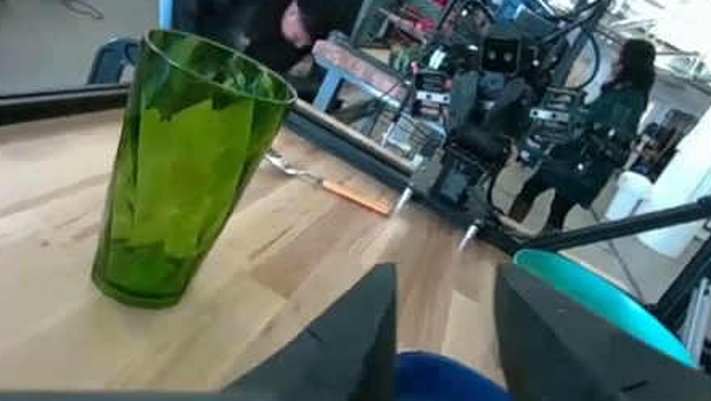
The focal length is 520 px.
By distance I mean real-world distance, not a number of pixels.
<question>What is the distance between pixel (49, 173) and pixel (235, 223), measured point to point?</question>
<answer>149 millimeters</answer>
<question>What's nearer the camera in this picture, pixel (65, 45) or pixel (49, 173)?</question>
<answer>pixel (49, 173)</answer>
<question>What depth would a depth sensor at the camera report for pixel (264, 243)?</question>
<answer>481 millimeters</answer>
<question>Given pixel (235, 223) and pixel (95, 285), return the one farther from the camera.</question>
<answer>pixel (235, 223)</answer>
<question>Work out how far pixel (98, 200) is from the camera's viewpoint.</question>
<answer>426 millimeters</answer>
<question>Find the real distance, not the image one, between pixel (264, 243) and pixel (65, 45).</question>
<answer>3246 millimeters</answer>
